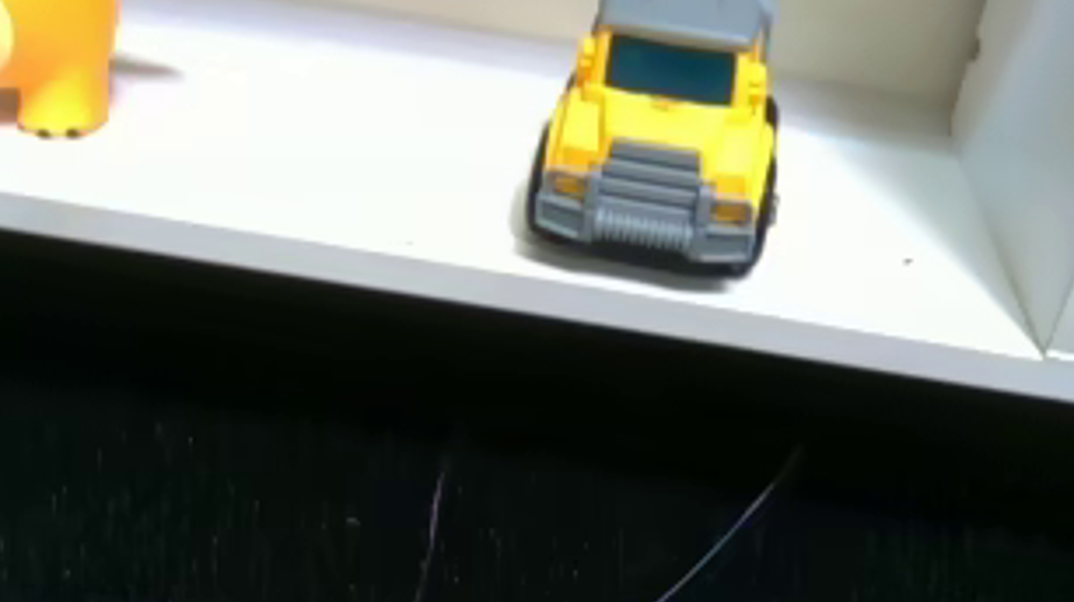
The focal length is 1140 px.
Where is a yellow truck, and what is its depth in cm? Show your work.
Pixel: (659, 145)
Edge pixels: (570, 78), (779, 124)
Span in the image = √((779 − 570)² + (124 − 78)²) = 214 px
Actual span ≈ 5.3 cm
Distance from the camera = focal length × actual span / span in the image = 1140 × 5.3 / 214 = 28.2 cm
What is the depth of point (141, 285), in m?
0.444
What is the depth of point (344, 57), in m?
0.404
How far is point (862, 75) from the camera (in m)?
0.445
